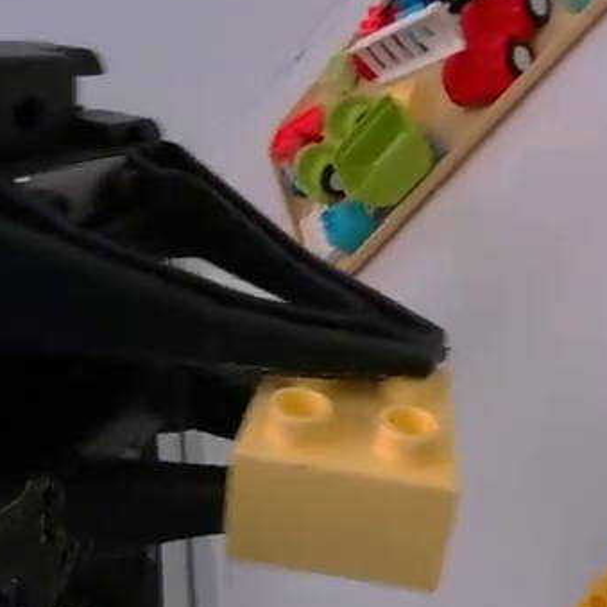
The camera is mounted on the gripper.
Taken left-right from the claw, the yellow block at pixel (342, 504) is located 0.5 cm left.
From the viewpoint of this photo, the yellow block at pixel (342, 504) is 9.8 cm away.
